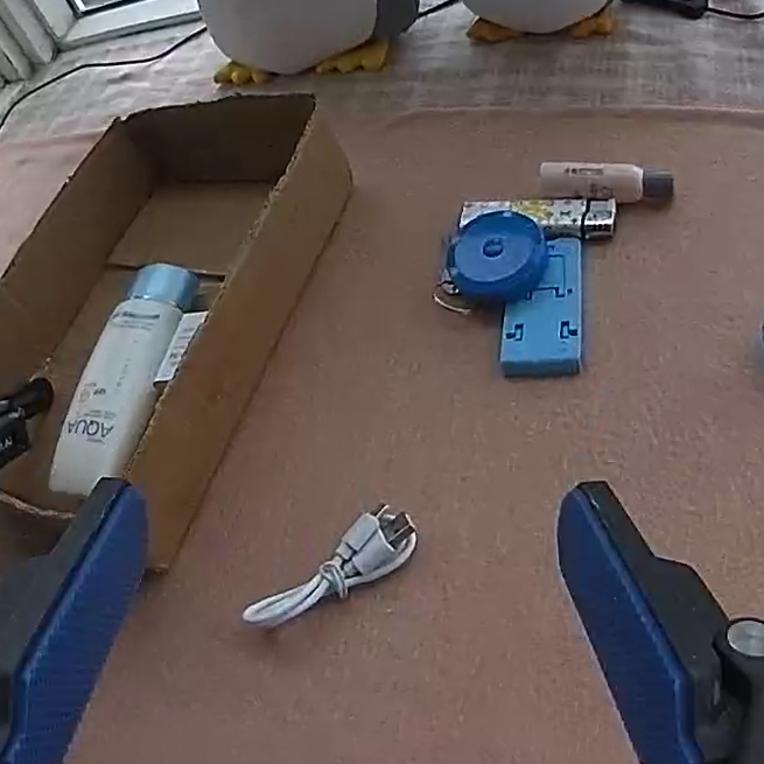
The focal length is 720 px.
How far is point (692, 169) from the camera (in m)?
0.35
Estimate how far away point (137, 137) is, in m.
0.47
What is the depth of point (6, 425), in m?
0.32
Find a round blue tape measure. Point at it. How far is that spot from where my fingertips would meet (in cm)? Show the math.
Where the fingertips would meet: pixel (356, 501), depth ≈ 12.9 cm
Round blue tape measure: pixel (498, 252), depth ≈ 34.2 cm
Ahead = object depth - fingertip depth = 34.2 - 12.9 = 21.3 cm
Right of the fingertips ≈ 7.0 cm
Down from the fingertips ≈ -6.1 cm
Distance = √(ahead² + right² + down²) = √(21.3² + 7.0² + (-6.1)²) = 23.2 cm
